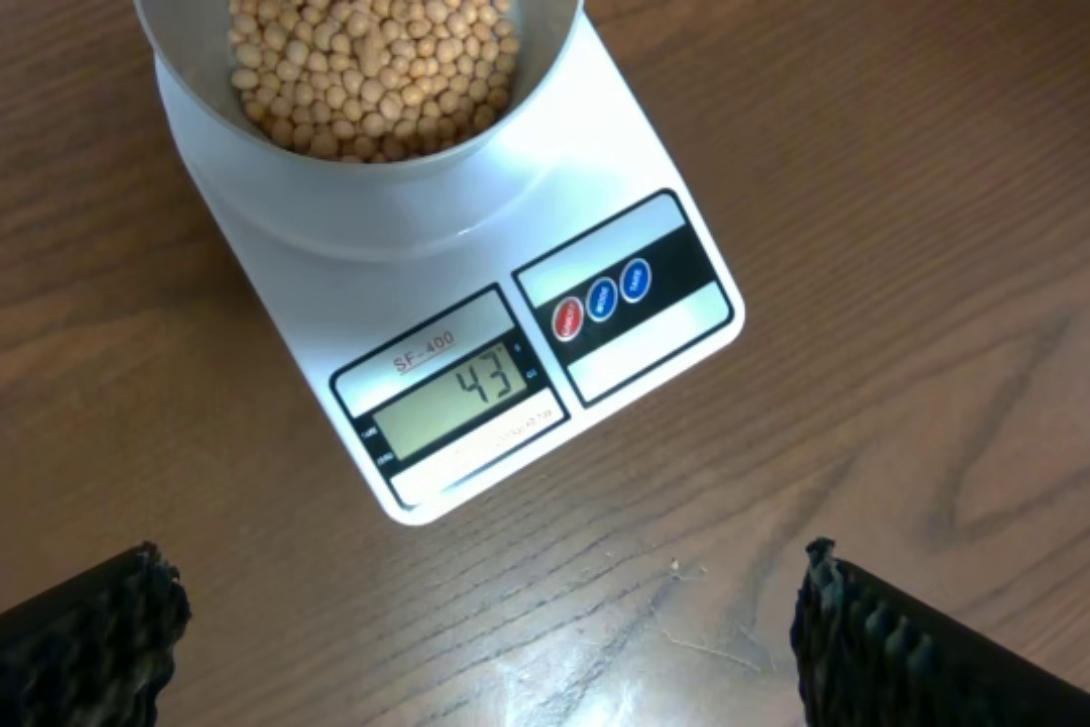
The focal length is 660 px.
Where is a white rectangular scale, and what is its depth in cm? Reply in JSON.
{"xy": [447, 303], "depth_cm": 22.8}
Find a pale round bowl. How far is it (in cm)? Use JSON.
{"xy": [372, 186], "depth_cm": 19.3}
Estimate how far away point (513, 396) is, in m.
0.232
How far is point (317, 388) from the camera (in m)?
0.222
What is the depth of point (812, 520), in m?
0.256
